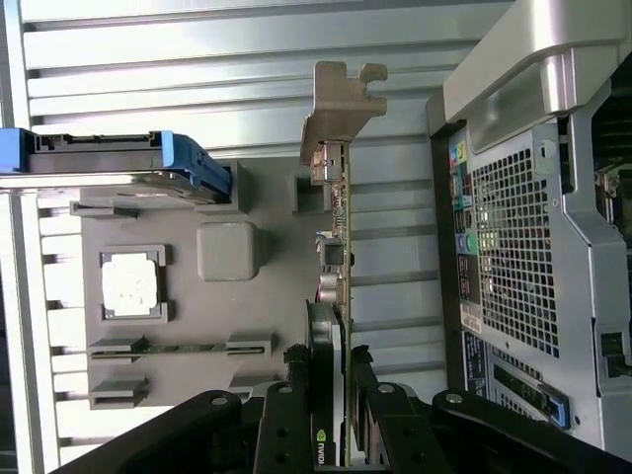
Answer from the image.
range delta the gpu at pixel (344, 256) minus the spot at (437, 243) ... -168 mm.
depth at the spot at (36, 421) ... 337 mm.
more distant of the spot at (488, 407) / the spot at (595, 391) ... The spot at (595, 391).
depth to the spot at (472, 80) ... 238 mm.
